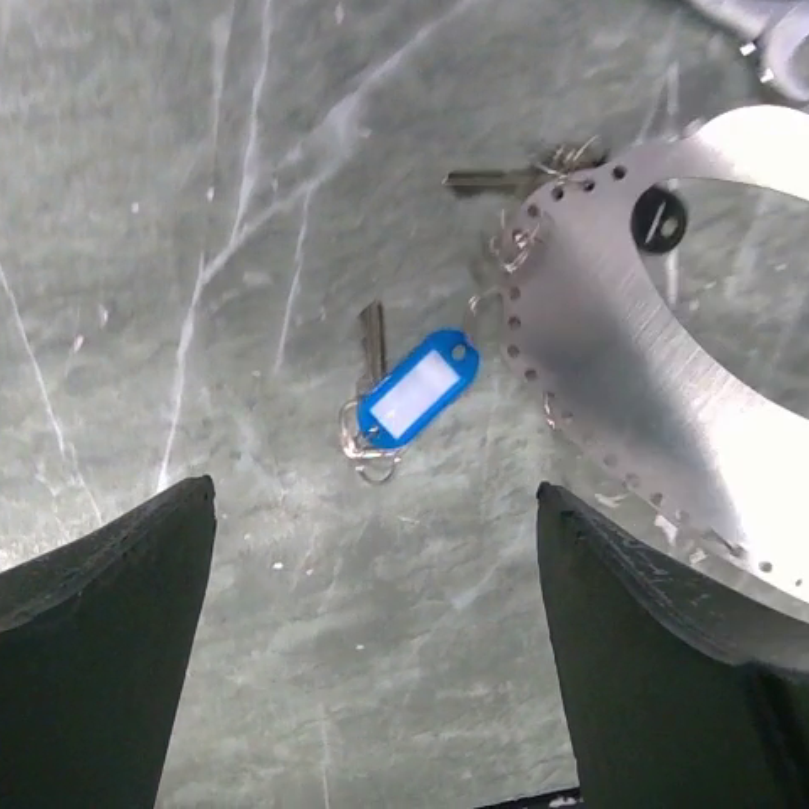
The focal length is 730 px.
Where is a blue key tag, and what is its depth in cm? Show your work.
Location: (428, 380)
Edges: (366, 439), (469, 342)
Apparent size = √((469 − 366)² + (439 − 342)²) = 141 px
True size ≈ 4.8 cm
Distance from the camera = focal length × true size ÷ apparent size = 730 × 4.8 ÷ 141 = 24.9 cm
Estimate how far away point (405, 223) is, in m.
0.24
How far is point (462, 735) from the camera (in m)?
0.28
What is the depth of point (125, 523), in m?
0.12
